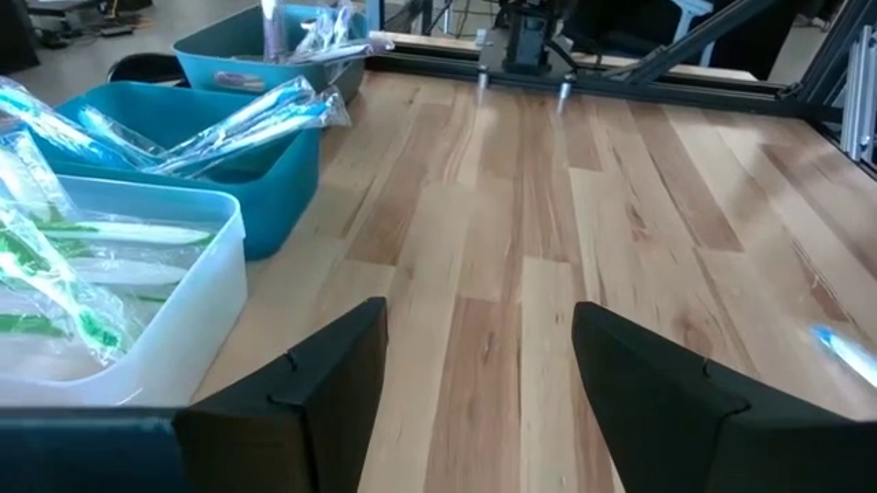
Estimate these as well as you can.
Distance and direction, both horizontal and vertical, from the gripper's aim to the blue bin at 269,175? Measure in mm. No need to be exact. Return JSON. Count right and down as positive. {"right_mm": -117, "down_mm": -6}
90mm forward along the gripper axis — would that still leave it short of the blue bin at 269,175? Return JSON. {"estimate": true}
